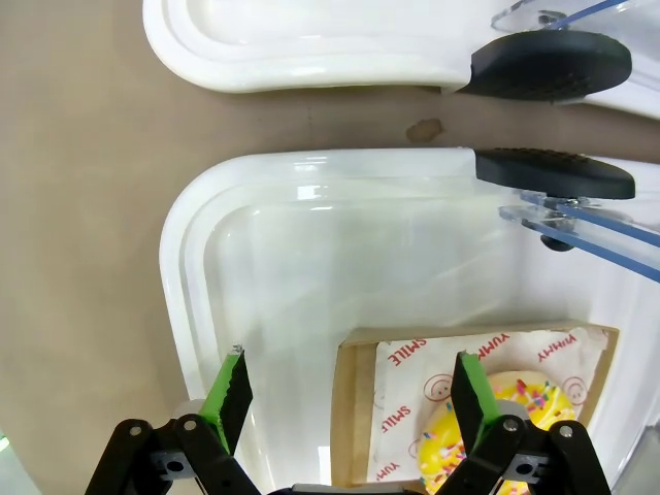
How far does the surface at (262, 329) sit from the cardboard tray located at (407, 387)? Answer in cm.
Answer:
Roughly 7.9 cm in a straight line.
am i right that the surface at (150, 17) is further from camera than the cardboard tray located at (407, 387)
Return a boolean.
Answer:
false
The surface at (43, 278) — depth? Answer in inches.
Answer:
Estimated at 6.7 in.
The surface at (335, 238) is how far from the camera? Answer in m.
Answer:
It's 0.158 m away.
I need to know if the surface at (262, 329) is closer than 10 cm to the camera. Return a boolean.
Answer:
false
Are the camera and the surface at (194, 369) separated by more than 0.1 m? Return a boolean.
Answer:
true
